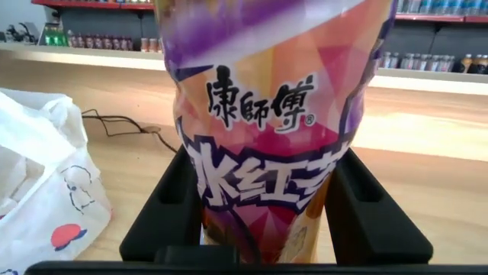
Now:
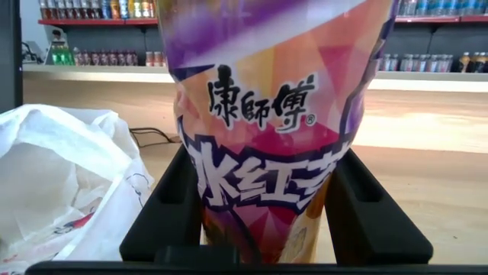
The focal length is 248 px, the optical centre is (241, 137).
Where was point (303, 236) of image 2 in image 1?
on the gripper
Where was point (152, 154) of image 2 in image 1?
[120, 144]
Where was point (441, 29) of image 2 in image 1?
[445, 29]
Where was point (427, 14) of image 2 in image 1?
[431, 13]
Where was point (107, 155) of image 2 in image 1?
[49, 143]
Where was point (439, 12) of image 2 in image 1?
[444, 11]
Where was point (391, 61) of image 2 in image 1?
[391, 59]
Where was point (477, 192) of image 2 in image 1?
[455, 203]
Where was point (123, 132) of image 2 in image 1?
[75, 119]
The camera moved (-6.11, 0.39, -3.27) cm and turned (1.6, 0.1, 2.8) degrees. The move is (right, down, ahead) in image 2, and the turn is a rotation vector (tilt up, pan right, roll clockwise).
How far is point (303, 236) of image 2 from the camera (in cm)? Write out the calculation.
Match in image 1: it moves with the camera, so can't triangulate
Depth by eye ≈ 9.1 cm
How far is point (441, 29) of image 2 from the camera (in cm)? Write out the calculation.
Match in image 1: (445, 29)
Lens distortion: too large to triangulate
Depth by eye ≈ 176.8 cm
